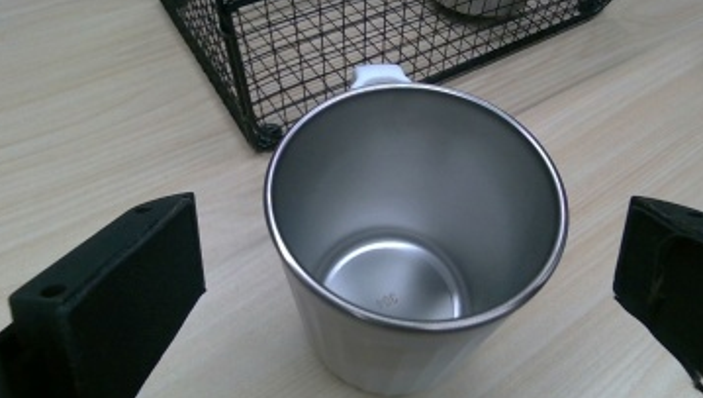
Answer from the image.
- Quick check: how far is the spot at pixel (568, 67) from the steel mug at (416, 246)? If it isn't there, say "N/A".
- 20.7 cm
